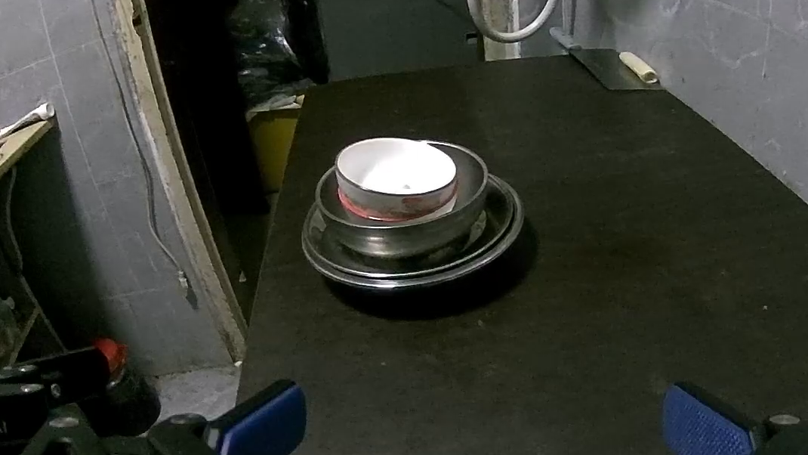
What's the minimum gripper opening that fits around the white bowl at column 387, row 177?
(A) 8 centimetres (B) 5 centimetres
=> (A)
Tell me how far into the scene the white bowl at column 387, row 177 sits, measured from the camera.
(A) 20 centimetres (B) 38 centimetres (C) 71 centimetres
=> (B)
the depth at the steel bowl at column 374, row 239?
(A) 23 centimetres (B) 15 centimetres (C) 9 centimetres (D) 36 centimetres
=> (D)
